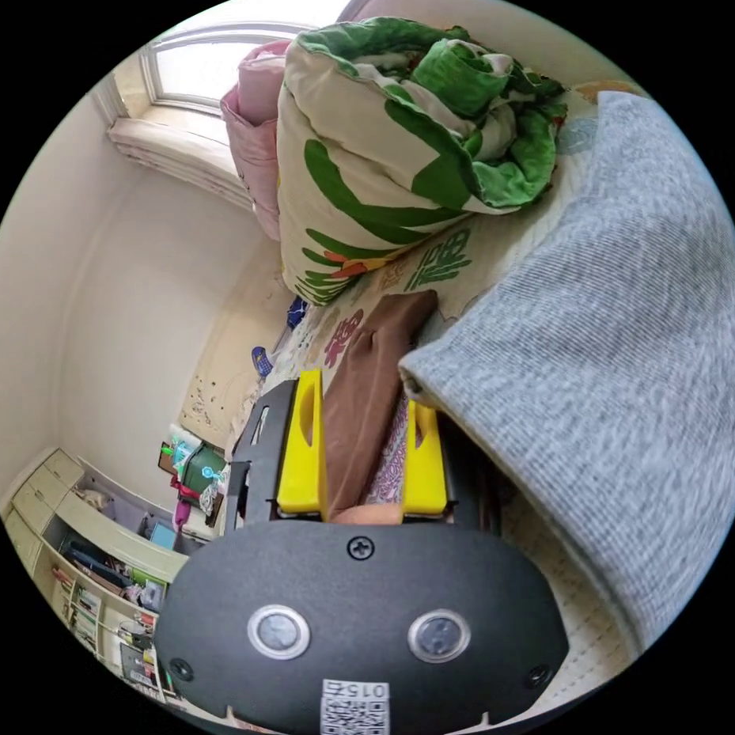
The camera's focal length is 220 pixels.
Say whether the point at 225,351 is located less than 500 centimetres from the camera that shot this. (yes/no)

yes

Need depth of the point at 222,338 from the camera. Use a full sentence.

From the viewpoint of this photo, the point at 222,338 is 221 centimetres away.

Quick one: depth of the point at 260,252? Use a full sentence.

The estimated depth of the point at 260,252 from the camera is 221 centimetres.

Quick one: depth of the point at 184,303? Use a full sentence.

The distance from the camera to the point at 184,303 is 201 centimetres.

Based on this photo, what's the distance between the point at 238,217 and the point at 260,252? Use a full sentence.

The Euclidean distance from the point at 238,217 to the point at 260,252 measures 56 centimetres.

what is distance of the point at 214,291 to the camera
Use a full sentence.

Measured from the camera, the point at 214,291 is 212 centimetres away.

